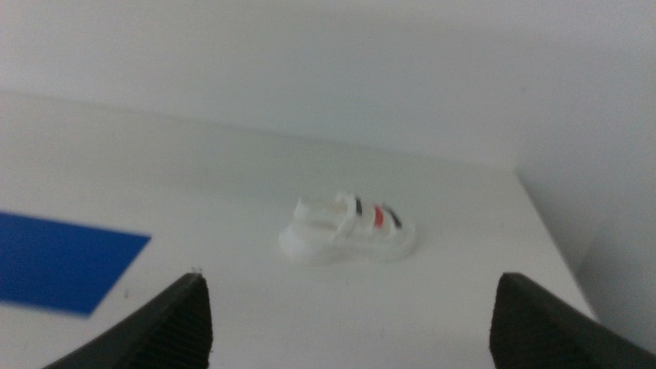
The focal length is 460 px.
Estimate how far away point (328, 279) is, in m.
0.388
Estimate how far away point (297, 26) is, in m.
0.584
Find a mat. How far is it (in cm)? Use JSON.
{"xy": [62, 260], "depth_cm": 36.8}
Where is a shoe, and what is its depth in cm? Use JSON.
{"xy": [345, 231], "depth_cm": 41.8}
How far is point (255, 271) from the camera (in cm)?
38.7
